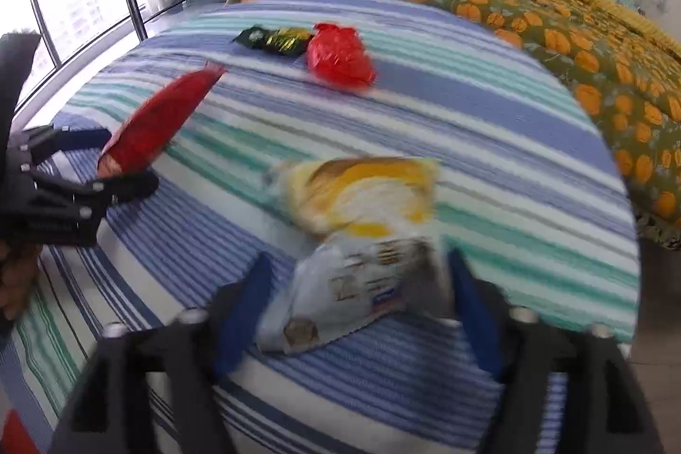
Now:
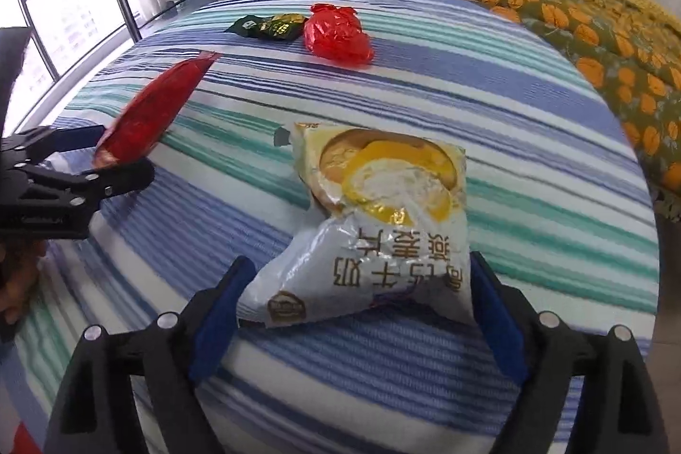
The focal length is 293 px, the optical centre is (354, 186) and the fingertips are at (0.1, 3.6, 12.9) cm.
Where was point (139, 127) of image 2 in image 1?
[145, 138]
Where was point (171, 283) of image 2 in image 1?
[173, 293]
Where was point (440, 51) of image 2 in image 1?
[441, 76]
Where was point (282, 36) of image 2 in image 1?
[287, 52]
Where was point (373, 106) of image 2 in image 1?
[373, 131]
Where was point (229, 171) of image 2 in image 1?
[230, 187]
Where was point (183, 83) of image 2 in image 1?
[189, 96]
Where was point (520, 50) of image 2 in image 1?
[520, 77]
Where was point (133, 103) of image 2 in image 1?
[140, 111]
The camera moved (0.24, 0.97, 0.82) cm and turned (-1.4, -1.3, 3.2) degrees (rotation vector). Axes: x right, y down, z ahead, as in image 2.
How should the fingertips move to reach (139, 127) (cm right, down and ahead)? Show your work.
Same point in image 1: (145, 138)
Lens distortion: too large to triangulate
Depth by eye: about 15.8 cm
Right of the camera: about -14.7 cm
Down from the camera: about -4.0 cm
From the fingertips = (right, down, depth) - fingertips = (-14.7, -4.0, 15.8) - (0.1, 3.6, 12.9) = (-14.8, -7.6, 2.9) cm
Is that point where the fingertips would close? no
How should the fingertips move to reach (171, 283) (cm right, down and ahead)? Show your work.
Same point in image 1: (173, 293)
Lens distortion: significant, but it mostly cancels in the depth
Corrected for the turn = (173, 293) rotated by (1.4, 1.3, -3.2) degrees = (189, 293)
Parallax in x = 189 - 171 = 18 px
Pixels from centre = 189 - 354 = -165 px
Depth = (focal length * move right - pixels from centre * move ahead) / parallax = (293 * 0.24 - (-165) * 0.82) / 18 = (70.32 - (-135.3)) / 18 = 205.62 / 18 = 11.4 cm
Right of the camera: about -8.7 cm
Down from the camera: about 4.6 cm
From the fingertips = (right, down, depth) - fingertips = (-8.7, 4.6, 11.4) - (0.1, 3.6, 12.9) = (-8.8, 1.0, -1.5) cm
Is that point where the fingertips would close? no
